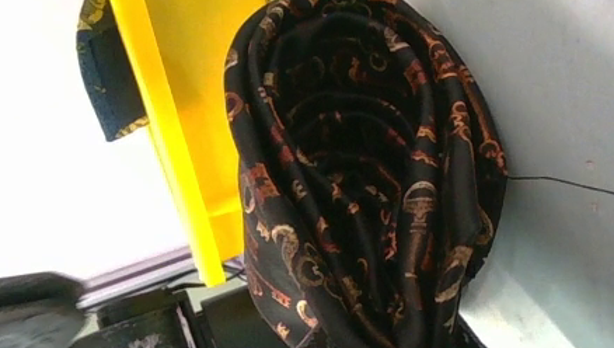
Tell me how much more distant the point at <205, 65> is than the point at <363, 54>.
5.3 inches
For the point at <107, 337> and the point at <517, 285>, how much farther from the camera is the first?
9.1 inches
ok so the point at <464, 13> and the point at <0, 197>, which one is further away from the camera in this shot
The point at <0, 197>
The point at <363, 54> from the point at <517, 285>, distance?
2.6 inches
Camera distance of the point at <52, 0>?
21.8 inches
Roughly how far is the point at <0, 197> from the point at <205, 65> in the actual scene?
18.2 inches
